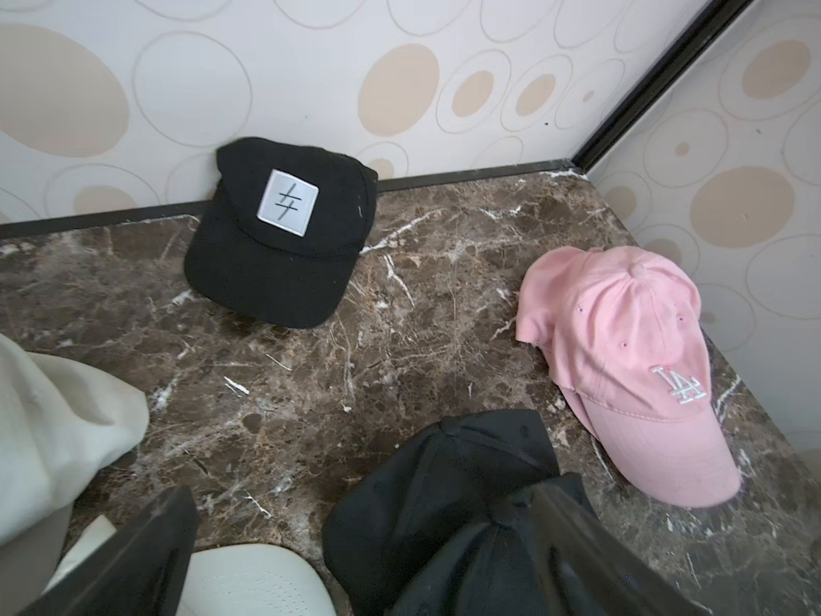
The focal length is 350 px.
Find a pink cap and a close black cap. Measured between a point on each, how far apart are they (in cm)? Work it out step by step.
Pink cap: at (608, 309), depth ~ 35.8 cm
Close black cap: at (287, 221), depth ~ 35.0 cm
Difference in the image plane ~ 34.3 cm
Depth difference = 35.8 - 35.0 = 0.8 cm
Distance = sqrt(difference in the image plane**2 + depth difference**2) = sqrt(34.3**2 + 0.8**2) = 34.3 cm
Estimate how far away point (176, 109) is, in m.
0.333
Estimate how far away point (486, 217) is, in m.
0.494
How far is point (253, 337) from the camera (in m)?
0.338
